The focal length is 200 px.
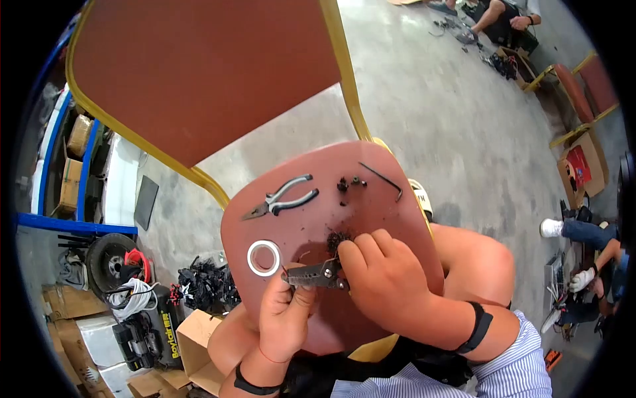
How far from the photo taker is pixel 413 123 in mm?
794

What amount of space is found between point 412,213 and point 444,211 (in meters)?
0.526

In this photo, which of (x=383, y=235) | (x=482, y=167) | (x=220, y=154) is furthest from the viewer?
(x=220, y=154)

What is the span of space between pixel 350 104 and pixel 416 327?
0.399 metres

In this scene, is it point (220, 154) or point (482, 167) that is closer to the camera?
point (482, 167)

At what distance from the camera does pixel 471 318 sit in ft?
0.546

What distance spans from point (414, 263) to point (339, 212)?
17.0 centimetres

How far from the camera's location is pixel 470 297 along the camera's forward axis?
23.0cm

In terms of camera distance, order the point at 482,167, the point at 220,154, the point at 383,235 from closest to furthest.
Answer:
the point at 383,235 → the point at 482,167 → the point at 220,154

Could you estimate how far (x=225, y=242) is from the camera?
1.248 feet

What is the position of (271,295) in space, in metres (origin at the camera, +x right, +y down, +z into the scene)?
(-0.060, 0.108, 0.214)

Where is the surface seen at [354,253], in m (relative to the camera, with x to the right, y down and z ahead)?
(0.033, 0.054, 0.211)

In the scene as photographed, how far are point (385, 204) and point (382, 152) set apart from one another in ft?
0.332

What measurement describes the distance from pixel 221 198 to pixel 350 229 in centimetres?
31.3

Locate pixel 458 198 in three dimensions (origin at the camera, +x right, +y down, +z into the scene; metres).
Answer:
(0.566, -0.015, 0.719)

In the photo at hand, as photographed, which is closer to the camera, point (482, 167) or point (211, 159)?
point (482, 167)

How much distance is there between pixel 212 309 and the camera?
782mm

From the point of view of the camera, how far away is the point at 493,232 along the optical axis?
675 millimetres

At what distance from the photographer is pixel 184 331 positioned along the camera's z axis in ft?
1.737

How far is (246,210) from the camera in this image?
370mm

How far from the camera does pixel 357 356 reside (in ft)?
1.537

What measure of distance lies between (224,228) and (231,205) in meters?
0.051
